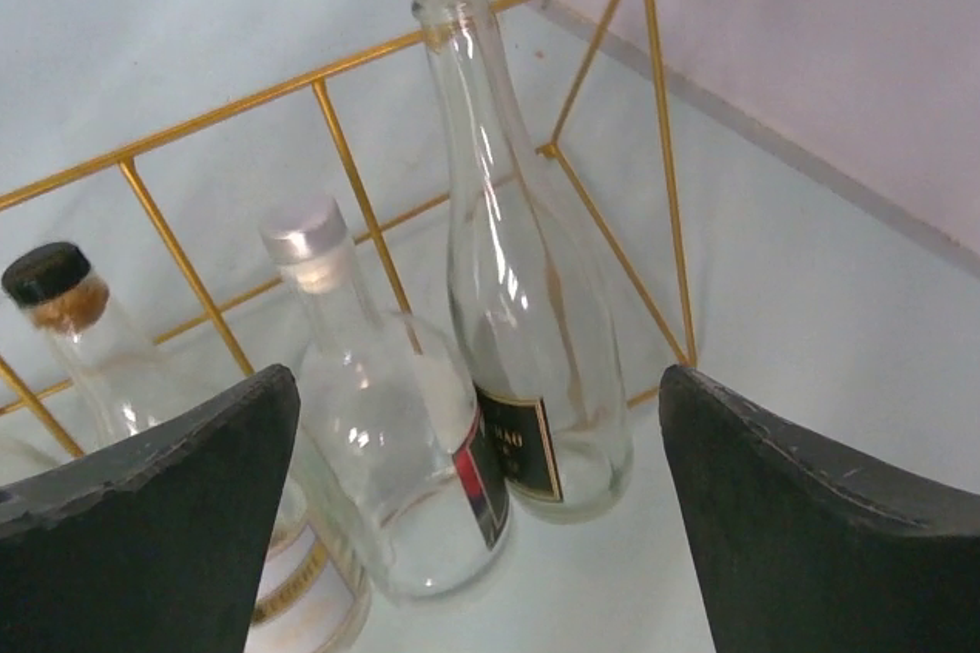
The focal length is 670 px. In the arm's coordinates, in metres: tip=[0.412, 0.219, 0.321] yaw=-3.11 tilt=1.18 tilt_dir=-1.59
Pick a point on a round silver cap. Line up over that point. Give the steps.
Round silver cap: pixel (301, 230)
Going straight down, the gripper lands at: (443, 436)
Gap right in the image ~ -0.058 m
Gap up in the image ~ 0.073 m
Image right, in the arm's axes = (cos(yaw), sin(yaw)) = (cos(-3.11), sin(-3.11)) = (-1.000, -0.032)
Image up, in the arm's axes = (-sin(yaw), cos(yaw)) = (0.032, -1.000)
Move = gap right * image right + gap up * image up = -0.058 * (-1.000, -0.032) + 0.073 * (0.032, -1.000) = (0.060, -0.071) m
Target = tip + move = (0.412, 0.219) + (0.060, -0.071) = (0.472, 0.148) m
Length of the move = sqrt(0.060**2 + (-0.071)**2) = 0.093 m
Lined up to begin with (within 0.02 m)? 0.093 >= 0.02, so no
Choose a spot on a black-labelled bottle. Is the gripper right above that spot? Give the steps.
Black-labelled bottle: pixel (388, 412)
Going straight down, the gripper lands at: (443, 436)
Gap right in the image ~ -0.026 m
Gap up in the image ~ 0.011 m
Image right, in the arm's axes = (cos(yaw), sin(yaw)) = (cos(-3.11), sin(-3.11)) = (-1.000, -0.032)
Image up, in the arm's axes = (-sin(yaw), cos(yaw)) = (0.032, -1.000)
Move = gap right * image right + gap up * image up = -0.026 * (-1.000, -0.032) + 0.011 * (0.032, -1.000) = (0.026, -0.010) m
Target = tip + move = (0.412, 0.219) + (0.026, -0.010) = (0.438, 0.209) m
Length of the move = sqrt(0.026**2 + (-0.010)**2) = 0.028 m
Lined up (within 0.02 m)? 0.028 >= 0.02, so no
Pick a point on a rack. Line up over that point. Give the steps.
Rack: pixel (142, 145)
Going straight down, the gripper lands at: (443, 436)
Gap right in the image ~ -0.125 m
Gap up in the image ~ 0.110 m
Image right, in the arm's axes = (cos(yaw), sin(yaw)) = (cos(-3.11), sin(-3.11)) = (-1.000, -0.032)
Image up, in the arm's axes = (-sin(yaw), cos(yaw)) = (0.032, -1.000)
Move = gap right * image right + gap up * image up = -0.125 * (-1.000, -0.032) + 0.110 * (0.032, -1.000) = (0.129, -0.106) m
Target = tip + move = (0.412, 0.219) + (0.129, -0.106) = (0.541, 0.113) m
Length of the move = sqrt(0.129**2 + (-0.106)**2) = 0.167 m
Lined up to begin with (within 0.02 m)? 0.167 >= 0.02, so no
